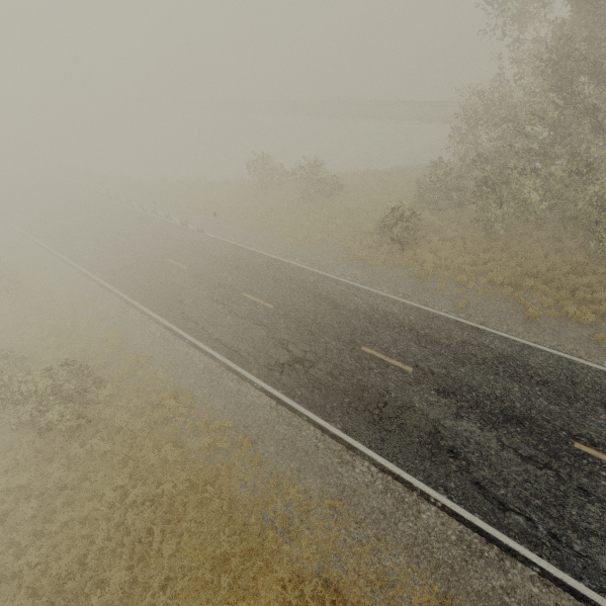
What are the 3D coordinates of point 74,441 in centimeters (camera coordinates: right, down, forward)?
(-898, 545, 1262)

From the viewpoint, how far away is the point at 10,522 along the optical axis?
35.3 ft

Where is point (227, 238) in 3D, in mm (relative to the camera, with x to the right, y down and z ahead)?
(-5345, -4552, 23021)

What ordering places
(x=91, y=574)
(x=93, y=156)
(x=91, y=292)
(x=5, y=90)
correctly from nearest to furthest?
1. (x=91, y=574)
2. (x=91, y=292)
3. (x=93, y=156)
4. (x=5, y=90)

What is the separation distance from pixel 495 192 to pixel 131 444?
20.2m

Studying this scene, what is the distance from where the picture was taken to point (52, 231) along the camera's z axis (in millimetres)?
28167

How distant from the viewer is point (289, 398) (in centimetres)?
1253

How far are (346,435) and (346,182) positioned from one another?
21.4 meters

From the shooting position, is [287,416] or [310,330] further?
[310,330]

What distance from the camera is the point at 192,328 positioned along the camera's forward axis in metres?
16.3

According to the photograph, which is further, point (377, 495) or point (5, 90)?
point (5, 90)

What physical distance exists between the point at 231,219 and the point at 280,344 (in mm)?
14335

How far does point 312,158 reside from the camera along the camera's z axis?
3382 cm

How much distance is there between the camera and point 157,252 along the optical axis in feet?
73.8

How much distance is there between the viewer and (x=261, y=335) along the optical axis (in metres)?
15.1

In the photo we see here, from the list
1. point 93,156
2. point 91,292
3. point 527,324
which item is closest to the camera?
point 527,324

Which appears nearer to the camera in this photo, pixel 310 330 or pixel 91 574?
pixel 91 574

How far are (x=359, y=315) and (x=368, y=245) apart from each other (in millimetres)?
5844

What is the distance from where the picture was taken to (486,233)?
19.0 metres

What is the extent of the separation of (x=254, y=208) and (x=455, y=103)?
28412 millimetres

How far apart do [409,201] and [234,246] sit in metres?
12.3

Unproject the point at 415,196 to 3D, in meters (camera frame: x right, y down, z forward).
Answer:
(7.52, -7.09, 21.82)
